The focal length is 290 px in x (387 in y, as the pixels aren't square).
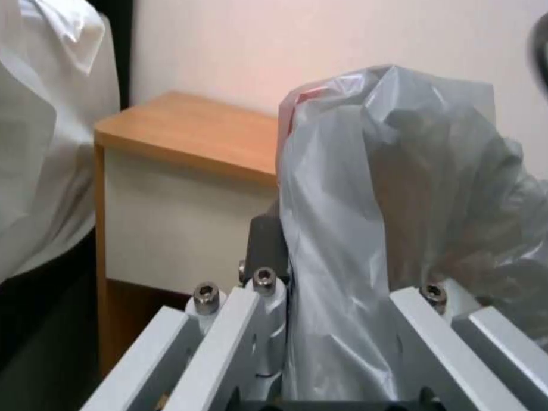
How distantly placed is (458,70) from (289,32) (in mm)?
385

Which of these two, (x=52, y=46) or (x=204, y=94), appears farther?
(x=204, y=94)

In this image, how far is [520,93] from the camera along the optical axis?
0.66 metres

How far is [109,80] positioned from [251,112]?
0.881 ft

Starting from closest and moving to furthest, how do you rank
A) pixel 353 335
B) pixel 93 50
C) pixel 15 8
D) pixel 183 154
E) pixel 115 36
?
pixel 353 335
pixel 15 8
pixel 183 154
pixel 93 50
pixel 115 36

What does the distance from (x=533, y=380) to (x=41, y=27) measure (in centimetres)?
49.5

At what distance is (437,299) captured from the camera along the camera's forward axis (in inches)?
3.60

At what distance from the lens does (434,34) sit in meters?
0.62

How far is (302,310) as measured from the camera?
3.91 inches

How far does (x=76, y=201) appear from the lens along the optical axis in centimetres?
42.2

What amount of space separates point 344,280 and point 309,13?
1.971 ft

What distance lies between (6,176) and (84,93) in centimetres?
24.2

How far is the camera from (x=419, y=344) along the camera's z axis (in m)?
0.08

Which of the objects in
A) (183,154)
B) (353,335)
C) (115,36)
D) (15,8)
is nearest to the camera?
(353,335)

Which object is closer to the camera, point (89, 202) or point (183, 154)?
point (183, 154)

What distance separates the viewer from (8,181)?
0.22m

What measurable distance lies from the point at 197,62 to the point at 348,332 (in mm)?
625

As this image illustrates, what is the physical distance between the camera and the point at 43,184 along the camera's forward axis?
1.162ft

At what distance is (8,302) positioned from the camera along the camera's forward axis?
344mm

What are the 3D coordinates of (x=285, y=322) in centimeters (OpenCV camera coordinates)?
(0.4, 3.0, 9.9)

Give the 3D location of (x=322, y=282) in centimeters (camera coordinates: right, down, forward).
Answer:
(1.7, 2.0, 10.2)

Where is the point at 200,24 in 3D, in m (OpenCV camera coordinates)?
(-0.155, -0.286, 0.608)

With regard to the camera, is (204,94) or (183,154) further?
(204,94)
